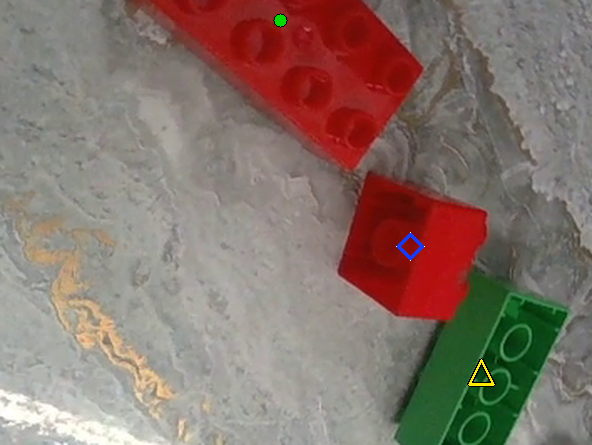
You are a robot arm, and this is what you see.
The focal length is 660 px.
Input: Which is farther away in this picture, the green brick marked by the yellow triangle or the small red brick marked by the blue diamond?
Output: the green brick
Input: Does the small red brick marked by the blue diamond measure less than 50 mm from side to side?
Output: yes
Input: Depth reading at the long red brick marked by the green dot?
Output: 142 mm
